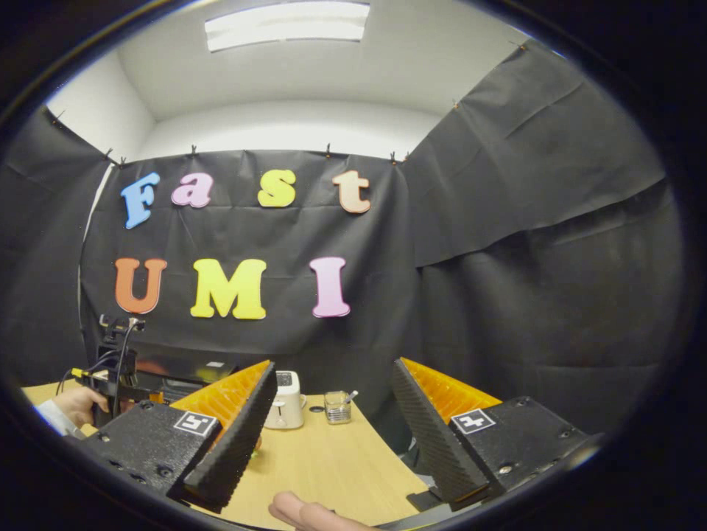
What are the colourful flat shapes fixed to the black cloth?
They are large letters of the alphabet.

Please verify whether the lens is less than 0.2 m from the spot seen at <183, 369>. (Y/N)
N

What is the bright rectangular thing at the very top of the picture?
A ceiling light

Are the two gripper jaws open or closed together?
Open

